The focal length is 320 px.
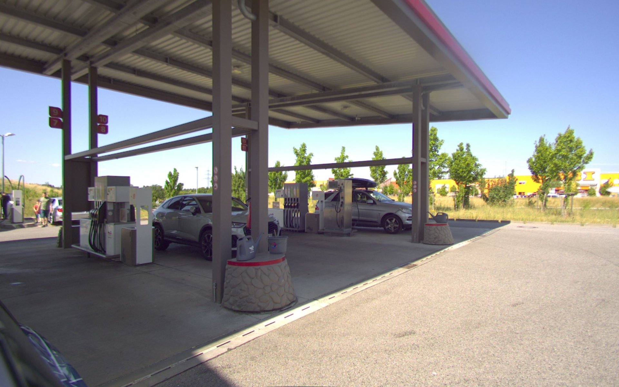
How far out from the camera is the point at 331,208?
39.2 ft

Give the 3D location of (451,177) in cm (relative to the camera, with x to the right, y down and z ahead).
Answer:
(1189, -114, 2599)

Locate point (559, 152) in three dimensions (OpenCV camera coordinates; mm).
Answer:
(15229, -2321, 19214)

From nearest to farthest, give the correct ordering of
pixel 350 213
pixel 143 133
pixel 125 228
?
1. pixel 143 133
2. pixel 125 228
3. pixel 350 213

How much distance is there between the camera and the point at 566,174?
62.5 ft

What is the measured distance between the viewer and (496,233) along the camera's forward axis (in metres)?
12.2

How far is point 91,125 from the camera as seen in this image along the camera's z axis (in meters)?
10.2

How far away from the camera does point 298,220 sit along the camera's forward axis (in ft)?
42.7

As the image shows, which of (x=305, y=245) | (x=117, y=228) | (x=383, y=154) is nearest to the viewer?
(x=117, y=228)

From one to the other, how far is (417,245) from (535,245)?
3160 millimetres

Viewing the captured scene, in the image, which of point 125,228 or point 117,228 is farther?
point 117,228

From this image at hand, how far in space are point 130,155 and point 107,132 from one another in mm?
3275

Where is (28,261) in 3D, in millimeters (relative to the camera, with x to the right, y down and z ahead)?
(-6583, 1608, 7677)

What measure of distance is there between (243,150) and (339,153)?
19.4m

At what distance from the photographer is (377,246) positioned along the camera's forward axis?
9.15 metres

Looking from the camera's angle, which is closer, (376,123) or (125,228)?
(125,228)

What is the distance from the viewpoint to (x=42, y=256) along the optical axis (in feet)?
27.5

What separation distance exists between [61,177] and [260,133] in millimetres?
8250

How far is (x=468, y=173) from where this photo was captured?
83.6ft

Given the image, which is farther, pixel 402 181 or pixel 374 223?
pixel 402 181

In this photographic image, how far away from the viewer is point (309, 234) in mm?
12562

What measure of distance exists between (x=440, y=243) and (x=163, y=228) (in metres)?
7.79

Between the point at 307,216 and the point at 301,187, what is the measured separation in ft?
3.85
